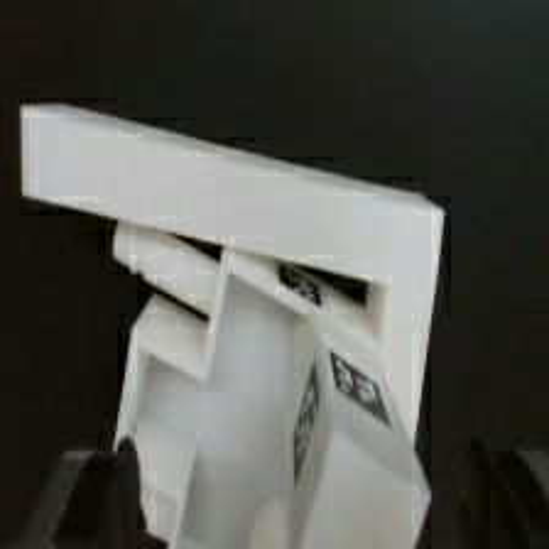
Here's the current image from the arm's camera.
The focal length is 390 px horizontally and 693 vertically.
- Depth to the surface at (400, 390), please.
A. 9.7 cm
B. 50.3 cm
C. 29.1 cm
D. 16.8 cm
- D
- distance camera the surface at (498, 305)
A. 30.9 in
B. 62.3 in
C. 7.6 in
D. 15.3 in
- C
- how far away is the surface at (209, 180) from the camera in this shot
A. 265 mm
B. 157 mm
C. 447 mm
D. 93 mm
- B
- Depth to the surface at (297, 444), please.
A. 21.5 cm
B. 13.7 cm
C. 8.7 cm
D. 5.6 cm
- B
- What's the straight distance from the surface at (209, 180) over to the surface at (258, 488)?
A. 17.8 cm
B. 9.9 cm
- B
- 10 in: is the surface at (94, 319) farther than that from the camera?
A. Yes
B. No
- B
